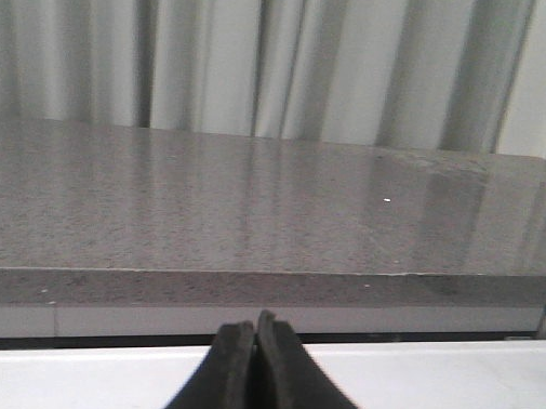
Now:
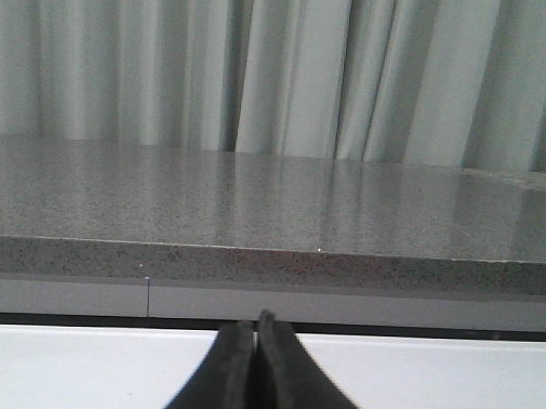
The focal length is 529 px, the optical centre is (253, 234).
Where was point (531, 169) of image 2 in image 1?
[439, 145]
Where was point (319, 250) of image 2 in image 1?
[230, 268]
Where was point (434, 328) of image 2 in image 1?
[339, 333]
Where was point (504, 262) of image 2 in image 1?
[404, 275]
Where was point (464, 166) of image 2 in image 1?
[377, 143]
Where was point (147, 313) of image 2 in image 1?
[54, 335]
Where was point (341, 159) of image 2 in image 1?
[259, 137]
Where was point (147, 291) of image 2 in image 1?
[53, 315]
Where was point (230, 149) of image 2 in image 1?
[145, 125]
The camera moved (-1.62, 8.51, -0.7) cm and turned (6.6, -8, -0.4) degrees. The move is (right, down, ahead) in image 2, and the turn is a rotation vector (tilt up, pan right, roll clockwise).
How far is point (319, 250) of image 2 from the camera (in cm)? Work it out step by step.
In image 1: (230, 268)
Lens distortion: small
With the camera's turn undone = (230, 268) rotated by (-6.6, 8, 0.4) degrees = (304, 330)
Shift in y = 330 - 250 = 80 px
Pixels from centre = 330 - 234 = 96 px
Depth = (focal length * move down - pixels from centre * move ahead) / shift = (529 * 8.51 - 96 * (-0.7)) / 80 = (4501.79 - (-67.2)) / 80 = 4568.99 / 80 = 57.1 cm
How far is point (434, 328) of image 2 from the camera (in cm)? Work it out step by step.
In image 1: (339, 333)
Lens distortion: small
With the camera's turn undone = (339, 333) rotated by (-6.6, 8, 0.4) degrees = (420, 403)
Shift in y = 403 - 328 = 75 px
Pixels from centre = 403 - 234 = 169 px
Depth = (focal length * move down - pixels from centre * move ahead) / shift = (529 * 8.51 - 169 * (-0.7)) / 75 = (4501.79 - (-118.3)) / 75 = 4620.09 / 75 = 61.6 cm
